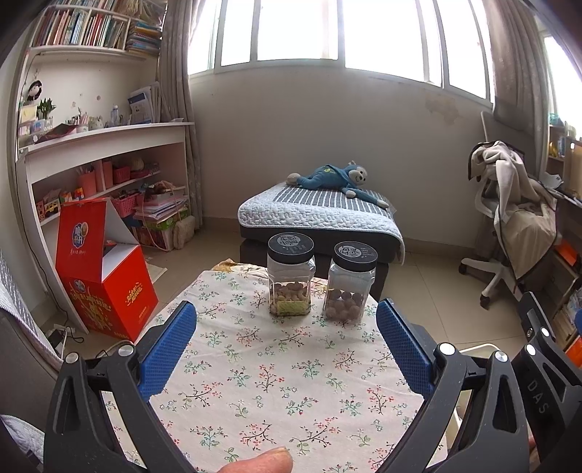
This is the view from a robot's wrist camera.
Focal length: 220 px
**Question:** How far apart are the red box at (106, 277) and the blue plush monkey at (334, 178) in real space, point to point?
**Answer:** Around 96.2 centimeters, point to point.

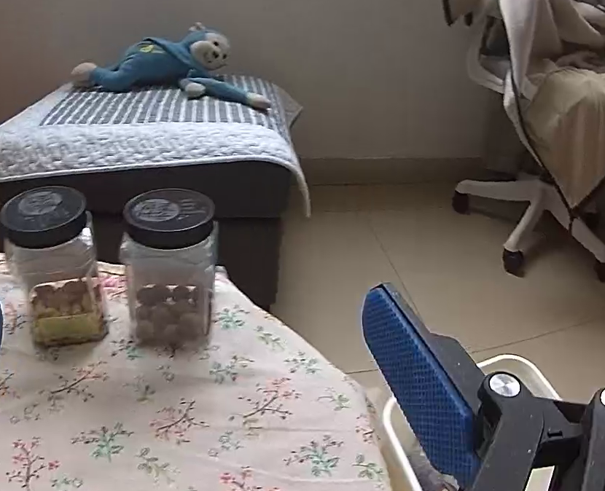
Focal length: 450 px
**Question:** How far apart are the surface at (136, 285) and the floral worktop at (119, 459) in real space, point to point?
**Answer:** Around 18.0 centimeters, point to point.

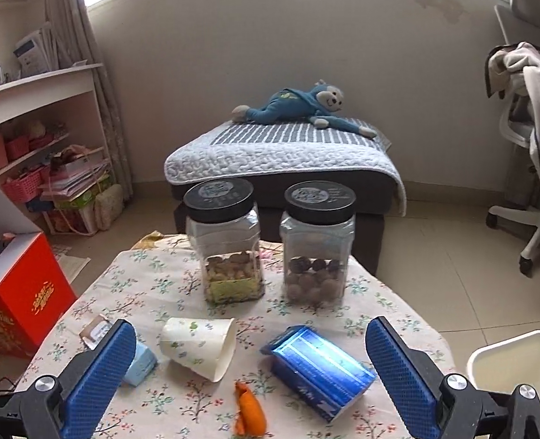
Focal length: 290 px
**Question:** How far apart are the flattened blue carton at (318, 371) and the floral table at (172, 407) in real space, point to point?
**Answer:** Around 17.3 centimeters, point to point.

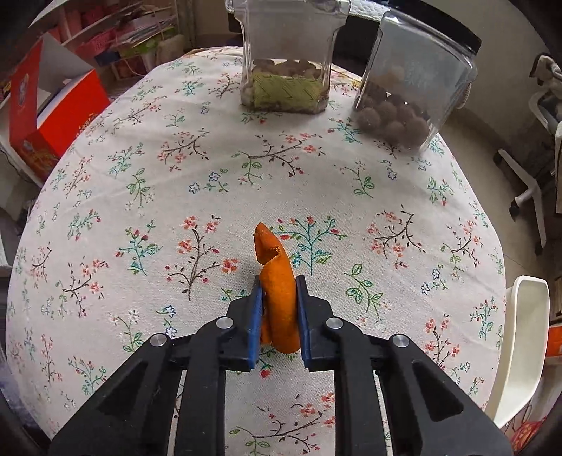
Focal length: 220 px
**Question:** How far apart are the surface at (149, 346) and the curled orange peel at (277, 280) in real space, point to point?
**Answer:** Around 6.6 centimeters, point to point.

